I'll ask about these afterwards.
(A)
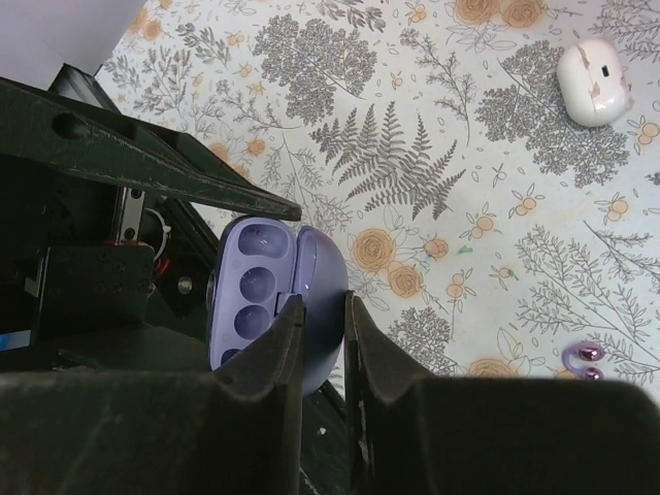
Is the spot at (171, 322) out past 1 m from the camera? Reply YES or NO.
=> NO
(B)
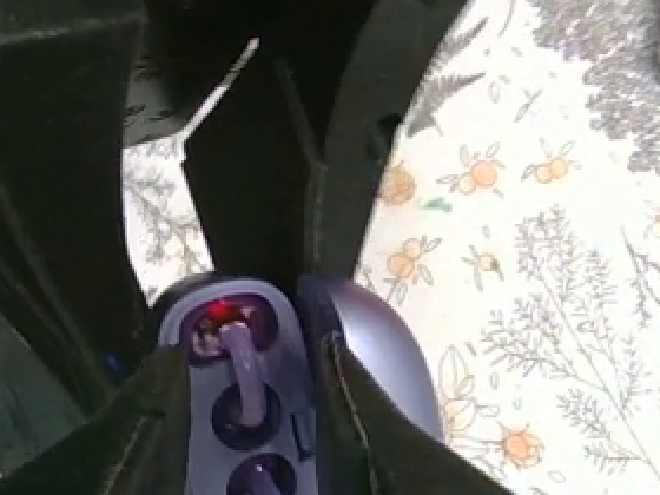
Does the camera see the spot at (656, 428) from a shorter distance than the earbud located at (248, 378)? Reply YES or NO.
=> NO
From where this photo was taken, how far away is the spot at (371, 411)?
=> Somewhere near 0.112 m.
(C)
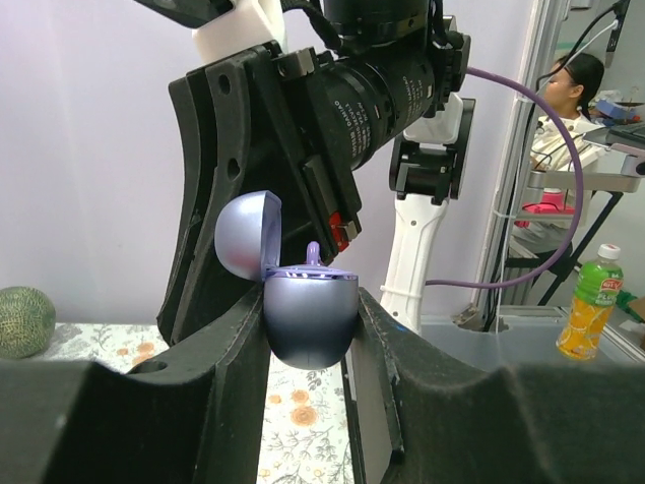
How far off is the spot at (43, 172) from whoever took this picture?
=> It's 0.720 m away.
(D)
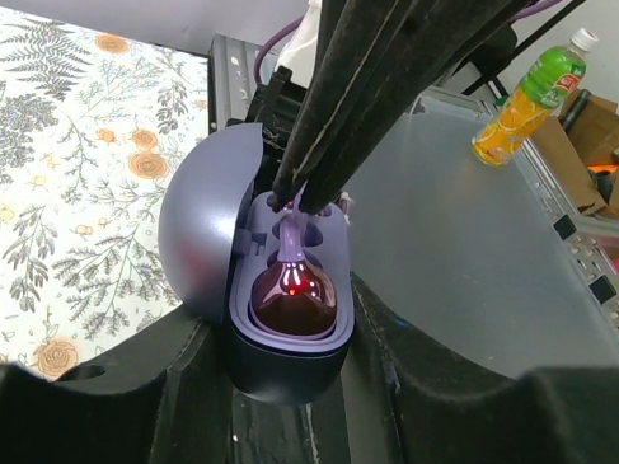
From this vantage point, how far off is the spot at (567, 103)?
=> 2.165 m from the camera.
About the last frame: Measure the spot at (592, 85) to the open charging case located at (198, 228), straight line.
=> ~2.646 m
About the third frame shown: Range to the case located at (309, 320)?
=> About 0.101 m.
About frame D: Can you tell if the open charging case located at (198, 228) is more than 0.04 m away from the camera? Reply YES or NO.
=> YES
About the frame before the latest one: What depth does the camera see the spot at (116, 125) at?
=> 0.695 m.
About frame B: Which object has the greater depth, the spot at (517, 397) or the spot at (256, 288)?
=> The spot at (517, 397), by depth.
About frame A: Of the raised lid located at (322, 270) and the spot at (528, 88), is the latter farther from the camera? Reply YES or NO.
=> YES
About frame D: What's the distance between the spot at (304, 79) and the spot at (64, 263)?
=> 0.253 m or so.
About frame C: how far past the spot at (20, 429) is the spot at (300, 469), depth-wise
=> About 0.477 m further away.
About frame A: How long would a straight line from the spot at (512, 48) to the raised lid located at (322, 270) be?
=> Approximately 0.312 m.
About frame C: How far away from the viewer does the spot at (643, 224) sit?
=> Maybe 2.375 m.
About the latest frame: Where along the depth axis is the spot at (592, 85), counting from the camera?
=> Estimated at 2.287 m.
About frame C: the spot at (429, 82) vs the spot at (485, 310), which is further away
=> The spot at (485, 310), I'd say.
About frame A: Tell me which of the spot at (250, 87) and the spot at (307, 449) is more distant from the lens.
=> The spot at (250, 87) is the farther one.
